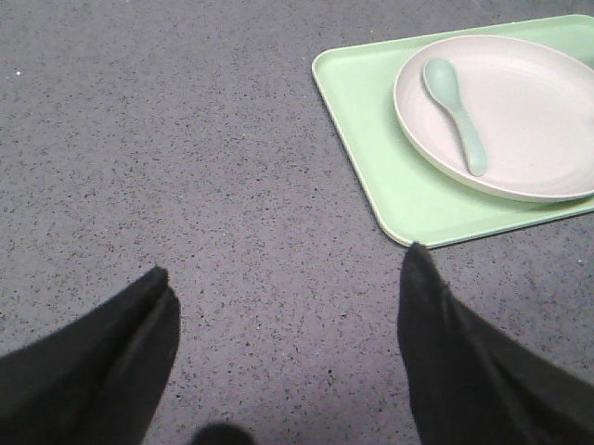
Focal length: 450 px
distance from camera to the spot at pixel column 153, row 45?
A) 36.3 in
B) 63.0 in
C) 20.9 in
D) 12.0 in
C
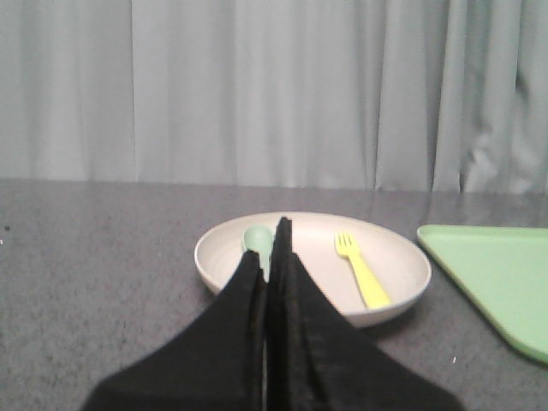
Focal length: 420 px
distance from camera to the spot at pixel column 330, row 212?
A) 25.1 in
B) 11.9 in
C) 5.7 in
A
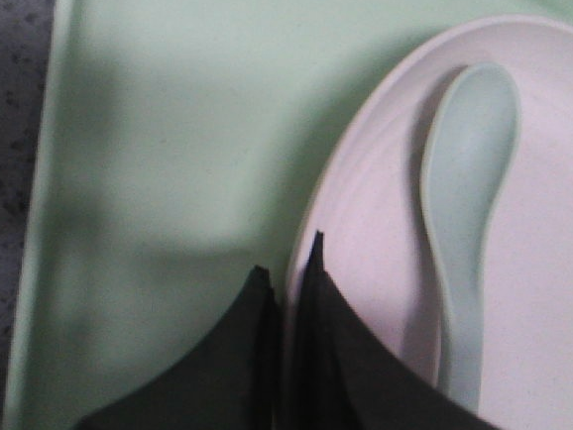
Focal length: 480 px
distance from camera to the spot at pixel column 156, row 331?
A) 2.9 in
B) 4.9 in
B
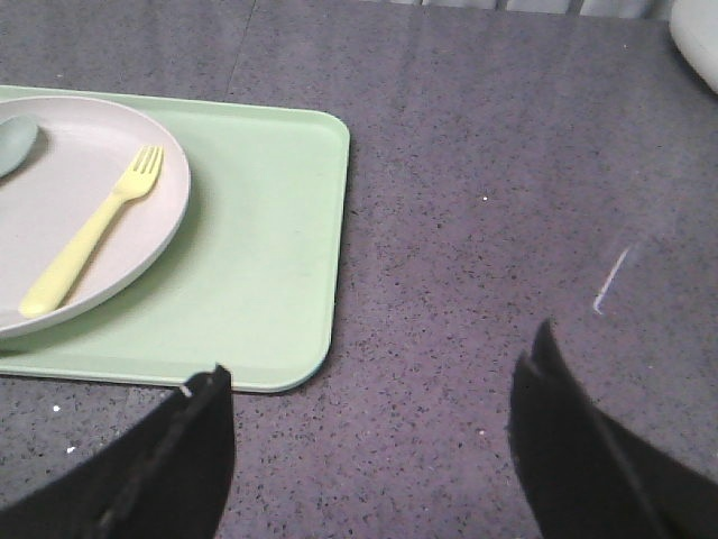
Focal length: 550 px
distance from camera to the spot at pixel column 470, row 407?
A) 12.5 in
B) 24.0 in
A
